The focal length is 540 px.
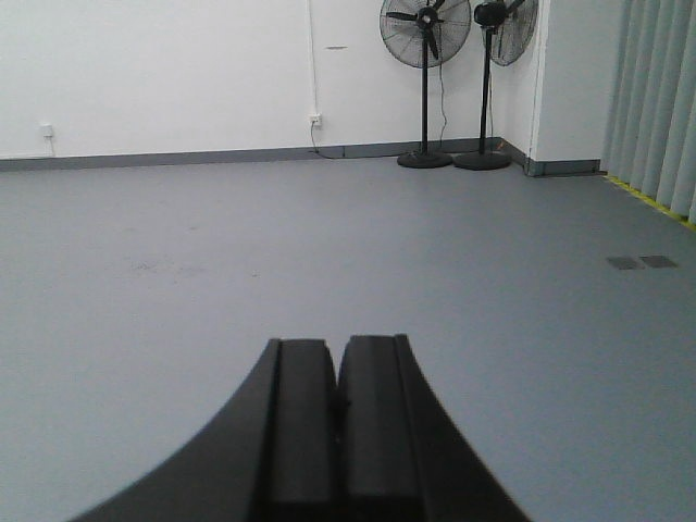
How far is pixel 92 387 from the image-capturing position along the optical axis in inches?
63.13

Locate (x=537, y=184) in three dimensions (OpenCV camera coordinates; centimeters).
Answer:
(119.5, -30.1, 317.8)

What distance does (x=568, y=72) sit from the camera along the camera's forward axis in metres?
3.114

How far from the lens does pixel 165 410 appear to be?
4.872 ft

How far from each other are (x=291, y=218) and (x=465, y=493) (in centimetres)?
282.0

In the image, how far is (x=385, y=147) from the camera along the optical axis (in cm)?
404.5

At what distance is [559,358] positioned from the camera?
1612 mm

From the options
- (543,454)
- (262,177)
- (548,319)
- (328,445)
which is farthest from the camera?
(262,177)

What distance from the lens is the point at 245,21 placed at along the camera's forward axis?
3768 millimetres

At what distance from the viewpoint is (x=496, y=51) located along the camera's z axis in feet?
11.668

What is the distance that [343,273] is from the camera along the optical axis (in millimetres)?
2232

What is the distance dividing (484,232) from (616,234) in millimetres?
567

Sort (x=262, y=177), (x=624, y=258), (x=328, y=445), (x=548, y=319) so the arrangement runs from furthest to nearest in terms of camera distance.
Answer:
(x=262, y=177)
(x=624, y=258)
(x=548, y=319)
(x=328, y=445)

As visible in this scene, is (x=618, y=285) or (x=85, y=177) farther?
(x=85, y=177)

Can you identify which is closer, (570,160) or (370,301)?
(370,301)

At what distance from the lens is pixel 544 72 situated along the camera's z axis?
3.122 metres

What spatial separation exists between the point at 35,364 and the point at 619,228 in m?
2.436

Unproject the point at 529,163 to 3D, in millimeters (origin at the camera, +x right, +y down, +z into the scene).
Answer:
(1218, -450, 3385)

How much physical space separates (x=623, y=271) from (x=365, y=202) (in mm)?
1378

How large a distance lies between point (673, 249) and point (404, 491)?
2.602 meters

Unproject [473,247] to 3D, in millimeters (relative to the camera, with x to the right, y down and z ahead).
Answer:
(620, 53, 2402)

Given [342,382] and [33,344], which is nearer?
[342,382]

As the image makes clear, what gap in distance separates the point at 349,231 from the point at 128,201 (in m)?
1.507
